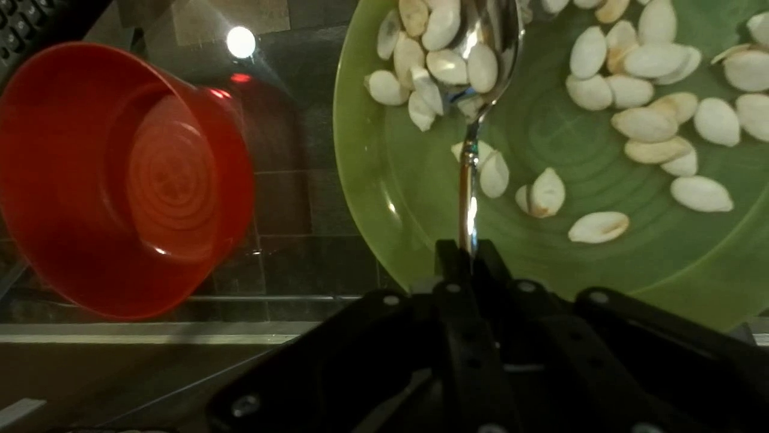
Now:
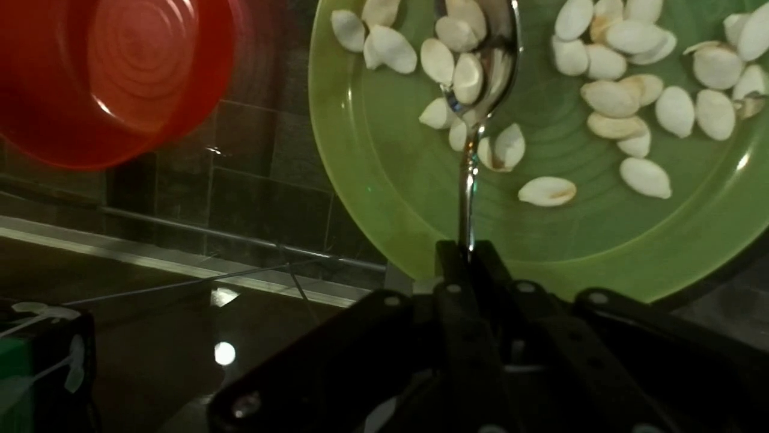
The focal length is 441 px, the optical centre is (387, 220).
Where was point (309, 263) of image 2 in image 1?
hidden
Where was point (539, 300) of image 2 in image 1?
on the gripper
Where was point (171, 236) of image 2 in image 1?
[235, 310]
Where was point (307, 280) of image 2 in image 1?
hidden
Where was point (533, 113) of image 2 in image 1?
[566, 153]
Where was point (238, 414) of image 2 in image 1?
on the gripper
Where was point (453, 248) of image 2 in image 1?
on the gripper
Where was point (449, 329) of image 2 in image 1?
on the gripper
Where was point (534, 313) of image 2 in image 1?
on the gripper
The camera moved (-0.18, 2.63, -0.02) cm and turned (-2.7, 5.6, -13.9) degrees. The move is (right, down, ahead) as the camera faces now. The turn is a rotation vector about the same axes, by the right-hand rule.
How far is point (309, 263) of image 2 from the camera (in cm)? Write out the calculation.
Match in image 1: hidden, so can't triangulate
Estimated depth ≈ 105.0 cm
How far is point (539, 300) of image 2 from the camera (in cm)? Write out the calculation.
Match in image 1: it moves with the camera, so can't triangulate
Estimated depth ≈ 12.2 cm
